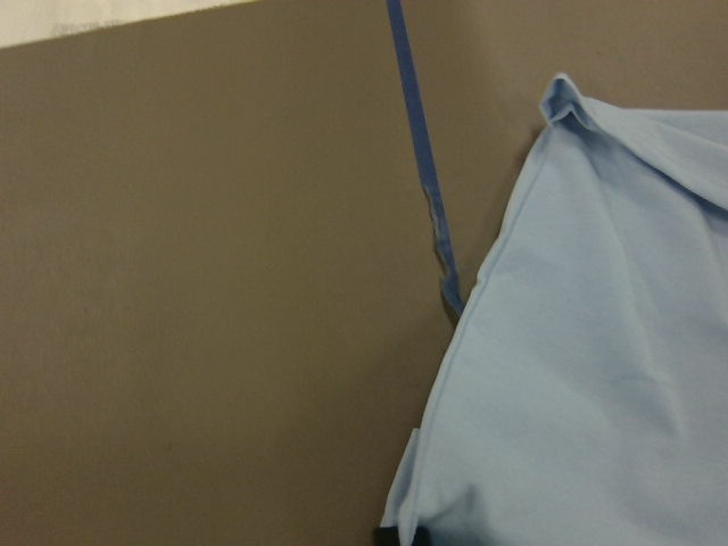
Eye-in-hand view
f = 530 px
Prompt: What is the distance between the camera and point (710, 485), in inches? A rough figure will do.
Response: About 8 in from the camera.

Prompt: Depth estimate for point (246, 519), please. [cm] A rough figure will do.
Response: 23 cm from the camera.

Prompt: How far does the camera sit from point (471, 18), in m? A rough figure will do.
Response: I'd say 0.37 m.

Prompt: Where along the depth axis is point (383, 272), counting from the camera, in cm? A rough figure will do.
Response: Point (383, 272) sits about 28 cm away.

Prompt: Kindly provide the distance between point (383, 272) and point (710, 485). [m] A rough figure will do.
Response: approx 0.17 m

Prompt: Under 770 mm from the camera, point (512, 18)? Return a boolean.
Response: True

